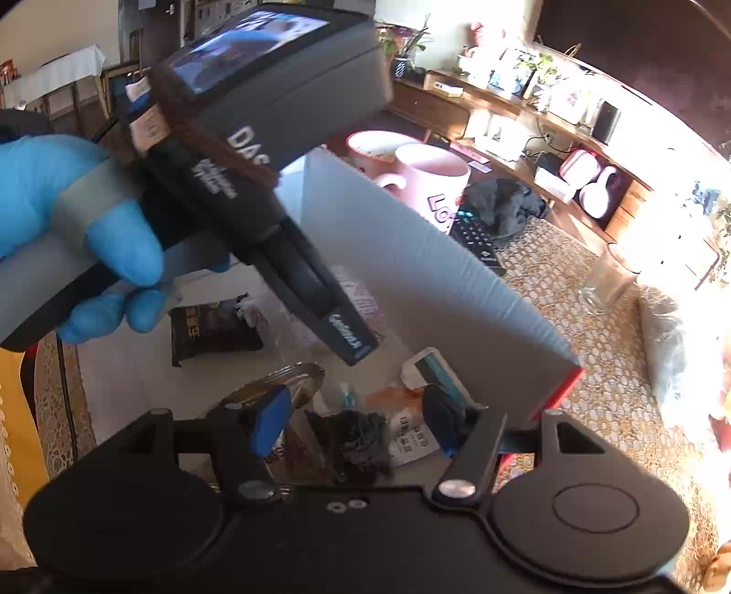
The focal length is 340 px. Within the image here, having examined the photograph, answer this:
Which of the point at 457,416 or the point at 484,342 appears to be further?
the point at 484,342

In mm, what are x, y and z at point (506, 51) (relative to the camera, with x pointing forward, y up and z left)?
(1323, 1425, -806)

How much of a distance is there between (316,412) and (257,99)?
0.173 m

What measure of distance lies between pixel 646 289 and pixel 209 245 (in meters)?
0.523

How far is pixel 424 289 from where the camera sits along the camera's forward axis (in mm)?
236

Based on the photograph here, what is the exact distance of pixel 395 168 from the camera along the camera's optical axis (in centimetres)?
32.2

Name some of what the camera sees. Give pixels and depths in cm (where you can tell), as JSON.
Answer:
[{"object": "black packet", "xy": [210, 329], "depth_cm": 23.1}, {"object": "gold packet", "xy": [293, 379]}]

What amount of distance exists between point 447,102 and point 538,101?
48.7 centimetres

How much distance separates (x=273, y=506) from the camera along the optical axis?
5.2 cm

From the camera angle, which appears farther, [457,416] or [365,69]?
[457,416]

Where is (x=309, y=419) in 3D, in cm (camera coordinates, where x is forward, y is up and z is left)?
(19.7, -6.4, 3.0)

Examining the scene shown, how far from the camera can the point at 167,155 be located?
0.217 ft

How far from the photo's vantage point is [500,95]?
133.7 centimetres

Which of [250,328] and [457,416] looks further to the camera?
[250,328]

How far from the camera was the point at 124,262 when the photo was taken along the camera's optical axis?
0.081 metres

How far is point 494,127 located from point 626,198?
0.812 m

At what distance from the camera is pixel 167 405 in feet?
0.710

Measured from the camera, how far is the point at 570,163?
1.238 m
